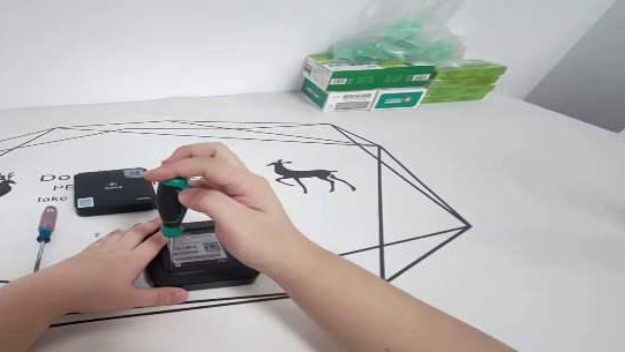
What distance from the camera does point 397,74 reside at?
0.854 metres

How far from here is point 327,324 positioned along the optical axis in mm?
280

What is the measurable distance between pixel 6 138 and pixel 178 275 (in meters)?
0.518

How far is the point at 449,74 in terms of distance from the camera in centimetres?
91.6

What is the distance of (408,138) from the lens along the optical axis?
2.508ft

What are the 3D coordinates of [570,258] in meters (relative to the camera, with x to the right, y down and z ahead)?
(0.225, 0.111, 0.499)

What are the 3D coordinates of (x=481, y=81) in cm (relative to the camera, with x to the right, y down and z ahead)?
(28.1, -23.0, 96.3)

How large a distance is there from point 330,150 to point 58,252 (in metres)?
0.482

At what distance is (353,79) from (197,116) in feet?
0.964

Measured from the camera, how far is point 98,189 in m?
0.421

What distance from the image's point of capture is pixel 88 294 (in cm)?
25.3

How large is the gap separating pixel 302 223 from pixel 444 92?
58.3cm

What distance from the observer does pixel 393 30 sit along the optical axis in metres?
0.869

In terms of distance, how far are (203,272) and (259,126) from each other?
44.3cm

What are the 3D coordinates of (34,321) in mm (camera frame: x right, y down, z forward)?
(-198, 148, 213)

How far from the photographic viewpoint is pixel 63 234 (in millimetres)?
358

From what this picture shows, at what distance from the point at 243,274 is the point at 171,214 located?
0.129 m

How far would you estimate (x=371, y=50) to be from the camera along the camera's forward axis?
84.3cm
